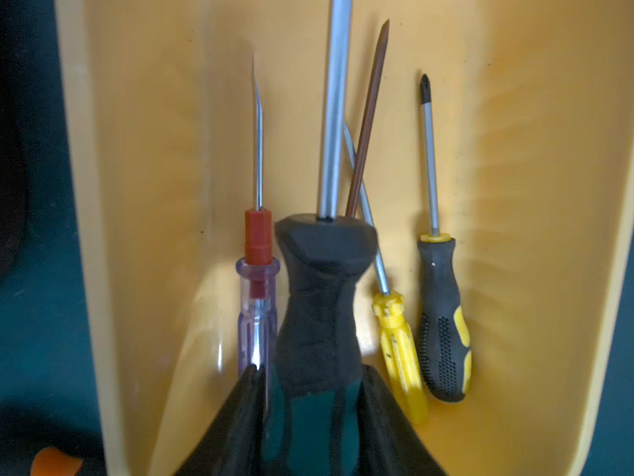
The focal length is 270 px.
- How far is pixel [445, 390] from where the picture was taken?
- 14.1 centimeters
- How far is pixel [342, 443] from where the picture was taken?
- 6.6 centimeters
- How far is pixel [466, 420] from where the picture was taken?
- 13.9 centimeters
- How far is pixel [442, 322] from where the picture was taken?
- 13.7 centimeters
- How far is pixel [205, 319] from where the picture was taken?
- 12.3 centimeters
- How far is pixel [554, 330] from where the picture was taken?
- 10.8 centimeters
